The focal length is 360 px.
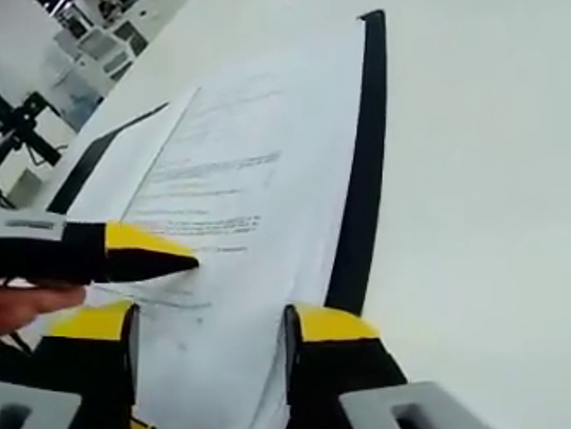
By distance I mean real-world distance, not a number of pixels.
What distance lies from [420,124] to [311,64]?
116mm

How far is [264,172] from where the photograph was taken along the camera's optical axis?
0.20 m

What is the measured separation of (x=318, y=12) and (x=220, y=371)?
1.062ft

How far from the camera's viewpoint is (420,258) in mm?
134

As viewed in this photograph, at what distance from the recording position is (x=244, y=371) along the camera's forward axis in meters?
0.13

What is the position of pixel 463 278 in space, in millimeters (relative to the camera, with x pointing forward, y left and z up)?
(119, -65, -25)

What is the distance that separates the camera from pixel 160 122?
364 millimetres

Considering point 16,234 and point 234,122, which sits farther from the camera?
point 234,122

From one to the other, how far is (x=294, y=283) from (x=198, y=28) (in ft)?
1.96

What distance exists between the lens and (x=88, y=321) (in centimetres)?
8.4

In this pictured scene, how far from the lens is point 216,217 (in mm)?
203

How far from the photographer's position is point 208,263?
7.20 inches

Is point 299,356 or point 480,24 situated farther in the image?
point 480,24

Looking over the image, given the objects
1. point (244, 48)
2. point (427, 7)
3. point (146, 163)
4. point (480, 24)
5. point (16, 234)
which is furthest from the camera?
point (244, 48)

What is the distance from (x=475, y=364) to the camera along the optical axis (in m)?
0.10

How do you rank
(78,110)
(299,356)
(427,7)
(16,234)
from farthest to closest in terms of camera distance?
(78,110)
(427,7)
(16,234)
(299,356)

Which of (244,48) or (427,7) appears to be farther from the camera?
(244,48)

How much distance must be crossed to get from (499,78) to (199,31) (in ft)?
1.75

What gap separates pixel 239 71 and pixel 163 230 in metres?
0.17

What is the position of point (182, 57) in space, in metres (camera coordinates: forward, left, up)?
(0.511, 0.156, 0.244)

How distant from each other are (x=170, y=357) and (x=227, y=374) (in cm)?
3.5

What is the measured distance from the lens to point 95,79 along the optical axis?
3034 millimetres

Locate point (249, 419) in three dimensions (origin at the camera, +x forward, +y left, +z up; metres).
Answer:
(0.118, 0.009, -0.076)
